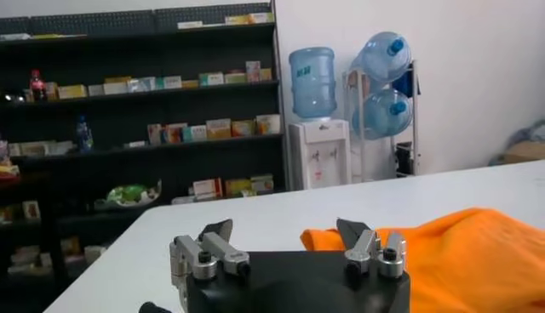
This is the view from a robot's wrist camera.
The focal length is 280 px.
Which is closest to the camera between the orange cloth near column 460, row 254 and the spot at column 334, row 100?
the orange cloth near column 460, row 254

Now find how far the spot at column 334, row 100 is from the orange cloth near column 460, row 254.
1.47 meters

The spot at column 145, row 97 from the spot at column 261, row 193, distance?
0.94 meters

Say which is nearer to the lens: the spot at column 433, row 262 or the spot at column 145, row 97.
the spot at column 433, row 262

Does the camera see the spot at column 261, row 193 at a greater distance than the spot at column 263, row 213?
yes

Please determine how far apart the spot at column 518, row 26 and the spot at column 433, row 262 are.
2.60 meters

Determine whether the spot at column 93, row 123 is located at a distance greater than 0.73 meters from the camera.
yes

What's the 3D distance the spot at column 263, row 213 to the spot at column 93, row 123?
1.73 meters

